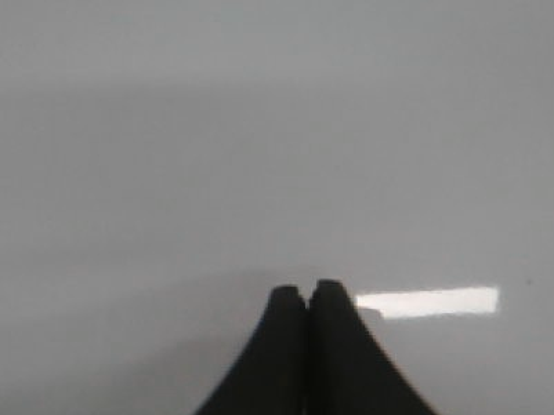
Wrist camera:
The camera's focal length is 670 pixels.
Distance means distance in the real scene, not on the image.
Q: Could you work out the distance between pixel x=116, y=286 and pixel x=75, y=385?
A: Roughly 2.7 centimetres.
Q: Could you estimate how far pixel x=116, y=286 is from the camera?
A: Estimated at 17.8 centimetres.
Q: what depth is the board at pixel x=310, y=110 at
A: 16.2 centimetres from the camera.
Q: Would you say pixel x=195, y=339 sits under 30 centimetres away from the camera?
A: yes
Q: Give me the range from the camera to pixel x=75, y=385.
A: That's 17.9 centimetres.
Q: Find the depth of pixel x=53, y=88.
A: Approximately 16.3 centimetres.
